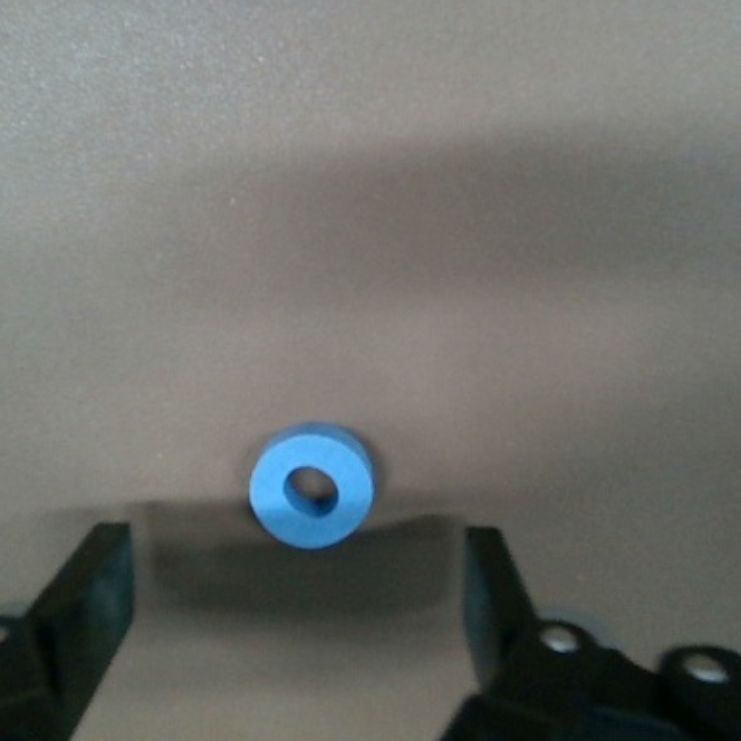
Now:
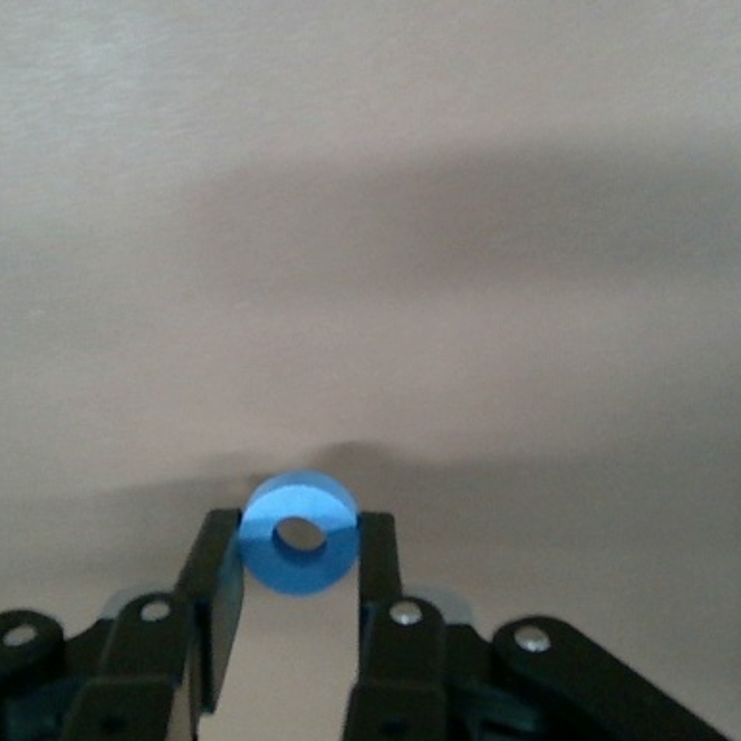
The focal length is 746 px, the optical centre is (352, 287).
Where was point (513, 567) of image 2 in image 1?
[560, 506]
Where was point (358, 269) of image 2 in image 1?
[368, 156]
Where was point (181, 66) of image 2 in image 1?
out of view
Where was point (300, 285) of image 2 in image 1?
[301, 177]
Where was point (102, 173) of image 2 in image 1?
[66, 52]
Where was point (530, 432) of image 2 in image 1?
[576, 345]
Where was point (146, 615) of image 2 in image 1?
on the gripper
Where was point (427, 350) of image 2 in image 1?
[452, 250]
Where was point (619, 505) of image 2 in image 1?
[682, 429]
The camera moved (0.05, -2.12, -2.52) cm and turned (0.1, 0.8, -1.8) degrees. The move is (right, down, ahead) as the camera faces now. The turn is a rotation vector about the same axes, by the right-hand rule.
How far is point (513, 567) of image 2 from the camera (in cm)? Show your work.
In image 1: (560, 506)
Lens distortion: small
Without the rotation = (560, 506) rotated by (-0.1, -0.8, 1.8) degrees = (542, 513)
Disparity in y = 513 − 567 = -54 px
Pixels from centre = 513 − 287 = 226 px
Depth = (focal length × move down − pixels from centre × move ahead) ÷ disparity = (746 × (-2.12) − 226 × (-2.52)) ÷ (-54) = (-1581.52 − (-569.52)) ÷ (-54) = -1012 ÷ (-54) = 18.7 cm
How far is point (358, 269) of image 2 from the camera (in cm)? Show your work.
In image 1: (368, 156)
Lens distortion: small
Without the rotation = (368, 156) rotated by (-0.1, -0.8, 1.8) degrees = (362, 158)
Disparity in y = 158 − 269 = -111 px
Pixels from centre = 158 − 287 = -129 px
Depth = (focal length × move down − pixels from centre × move ahead) ÷ disparity = (746 × (-2.12) − (-129) × (-2.52)) ÷ (-111) = (-1581.52 − 325.08) ÷ (-111) = -1906.6 ÷ (-111) = 17.2 cm
